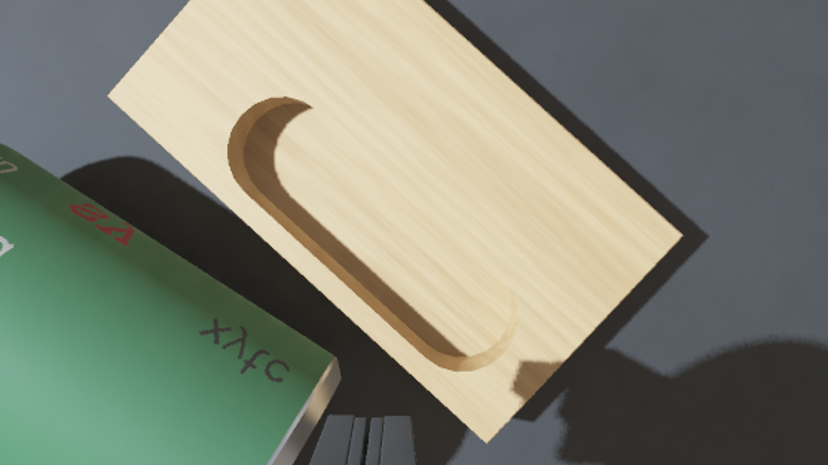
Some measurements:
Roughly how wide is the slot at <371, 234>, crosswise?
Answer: approx. 32 millimeters
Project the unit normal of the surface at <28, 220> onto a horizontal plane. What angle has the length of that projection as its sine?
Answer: approx. 60 degrees
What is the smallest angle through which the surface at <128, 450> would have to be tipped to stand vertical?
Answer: approx. 80 degrees
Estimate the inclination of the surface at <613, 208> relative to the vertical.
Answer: approx. 90 degrees
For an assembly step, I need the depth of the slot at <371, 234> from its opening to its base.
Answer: approx. 13 millimeters
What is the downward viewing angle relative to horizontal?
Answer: approx. 84 degrees
